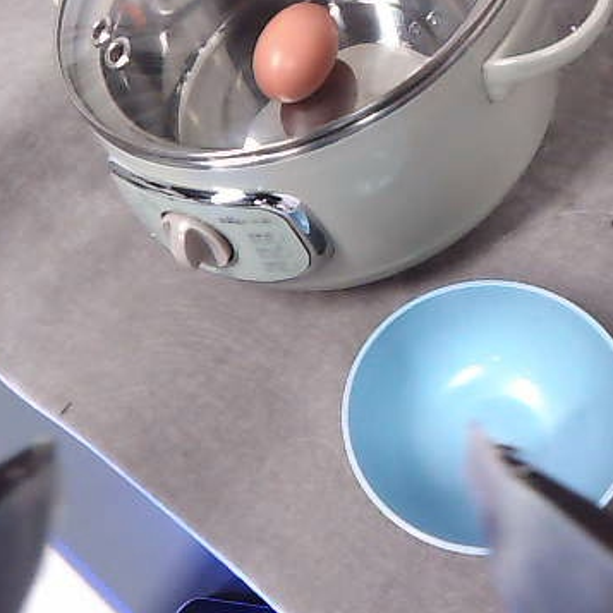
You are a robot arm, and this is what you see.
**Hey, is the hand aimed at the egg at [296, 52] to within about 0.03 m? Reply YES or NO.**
NO

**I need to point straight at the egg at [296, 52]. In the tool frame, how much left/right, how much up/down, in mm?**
right 15 mm; up 51 mm

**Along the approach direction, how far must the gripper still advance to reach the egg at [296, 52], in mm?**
320 mm

